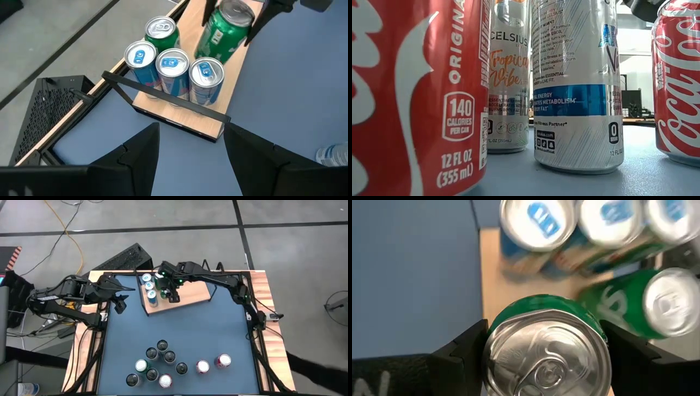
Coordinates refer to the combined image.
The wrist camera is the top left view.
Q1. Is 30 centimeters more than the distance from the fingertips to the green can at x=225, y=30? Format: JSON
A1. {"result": true}

